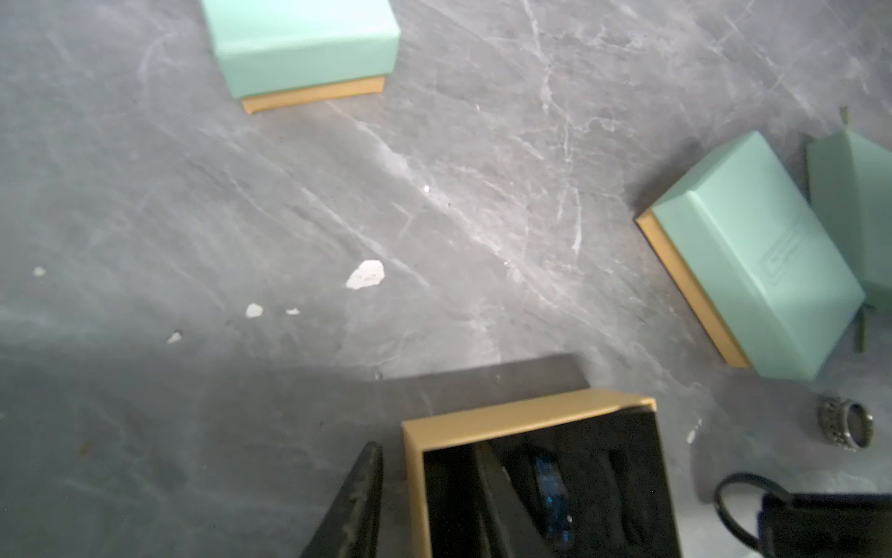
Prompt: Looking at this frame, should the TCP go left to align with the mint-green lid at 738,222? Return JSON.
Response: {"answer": false}

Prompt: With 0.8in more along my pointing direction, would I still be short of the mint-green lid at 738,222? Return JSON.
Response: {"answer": true}

